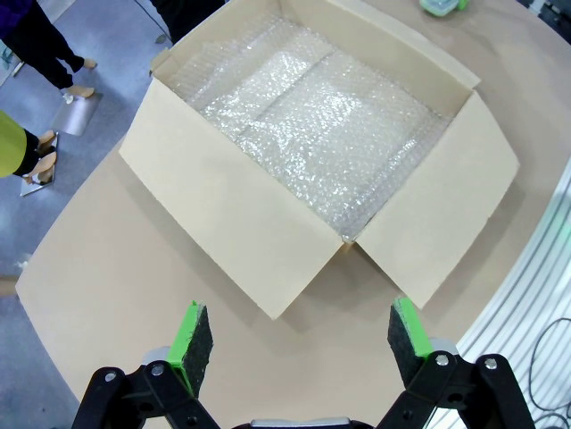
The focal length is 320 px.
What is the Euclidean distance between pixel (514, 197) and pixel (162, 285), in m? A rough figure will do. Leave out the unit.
0.54
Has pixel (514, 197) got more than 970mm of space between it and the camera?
No
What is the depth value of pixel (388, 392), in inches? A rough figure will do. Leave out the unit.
14
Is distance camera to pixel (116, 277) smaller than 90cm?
Yes
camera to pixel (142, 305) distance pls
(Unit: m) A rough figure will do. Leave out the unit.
0.43
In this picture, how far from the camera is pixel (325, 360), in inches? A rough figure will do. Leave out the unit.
15
